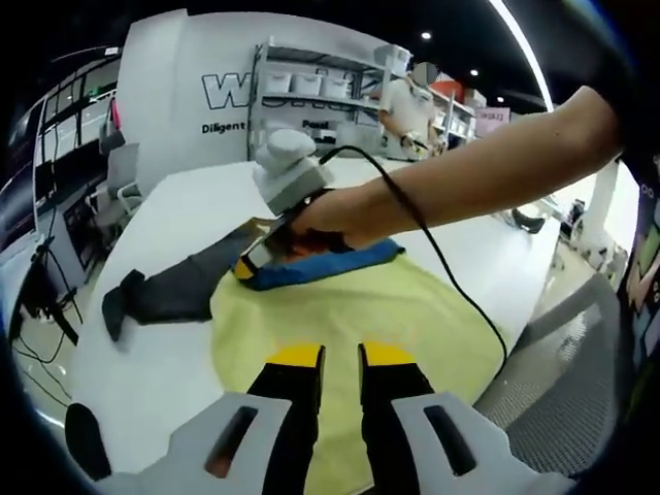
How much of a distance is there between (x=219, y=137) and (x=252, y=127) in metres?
0.417

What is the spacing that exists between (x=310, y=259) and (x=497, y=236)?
0.566m

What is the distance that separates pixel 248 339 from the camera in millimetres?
205

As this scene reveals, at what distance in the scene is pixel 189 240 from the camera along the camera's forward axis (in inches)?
13.95

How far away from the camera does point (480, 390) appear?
0.544 feet

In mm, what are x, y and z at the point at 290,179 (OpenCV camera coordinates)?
(-43, -65, 202)

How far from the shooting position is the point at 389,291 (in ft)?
0.981

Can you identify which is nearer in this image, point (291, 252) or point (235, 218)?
point (291, 252)

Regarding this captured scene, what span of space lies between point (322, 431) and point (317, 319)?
0.132 m

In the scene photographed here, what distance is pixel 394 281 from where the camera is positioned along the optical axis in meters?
0.320

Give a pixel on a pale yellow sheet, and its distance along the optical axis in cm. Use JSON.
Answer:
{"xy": [351, 315], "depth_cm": 25.7}

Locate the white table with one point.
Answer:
(155, 361)

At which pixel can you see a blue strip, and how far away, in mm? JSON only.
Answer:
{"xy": [330, 263], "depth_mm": 338}

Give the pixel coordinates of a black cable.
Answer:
(448, 272)

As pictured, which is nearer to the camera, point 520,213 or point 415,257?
point 415,257

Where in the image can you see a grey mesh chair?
(583, 382)

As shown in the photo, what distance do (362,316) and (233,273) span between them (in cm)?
18.7

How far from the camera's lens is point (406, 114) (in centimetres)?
136.1

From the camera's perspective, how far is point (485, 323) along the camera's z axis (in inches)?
9.96

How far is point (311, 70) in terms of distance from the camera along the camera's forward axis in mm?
2178

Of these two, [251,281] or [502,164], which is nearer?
[502,164]

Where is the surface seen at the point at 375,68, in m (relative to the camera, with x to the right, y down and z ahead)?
(0.525, -2.301, 2.095)
